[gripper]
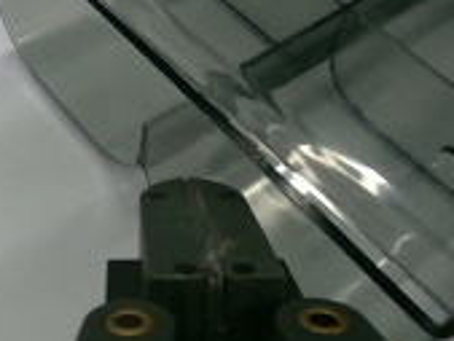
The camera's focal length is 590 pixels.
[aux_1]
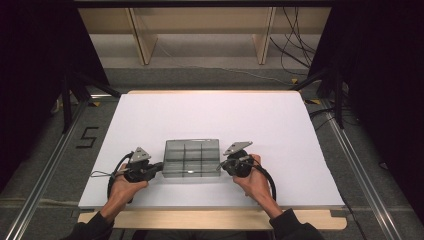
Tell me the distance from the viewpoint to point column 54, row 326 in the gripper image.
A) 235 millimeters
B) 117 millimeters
B
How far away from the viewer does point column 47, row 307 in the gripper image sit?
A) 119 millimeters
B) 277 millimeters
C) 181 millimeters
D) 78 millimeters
A
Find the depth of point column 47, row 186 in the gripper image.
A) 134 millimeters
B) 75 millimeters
A
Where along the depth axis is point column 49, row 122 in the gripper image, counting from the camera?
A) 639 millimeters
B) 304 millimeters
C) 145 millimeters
C
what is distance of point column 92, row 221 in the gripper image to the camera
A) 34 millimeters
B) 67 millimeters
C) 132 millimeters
C
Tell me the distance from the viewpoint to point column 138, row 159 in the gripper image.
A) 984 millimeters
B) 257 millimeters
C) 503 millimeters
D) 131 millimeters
D
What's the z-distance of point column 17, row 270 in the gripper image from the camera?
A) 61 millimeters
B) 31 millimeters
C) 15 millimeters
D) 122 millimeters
D
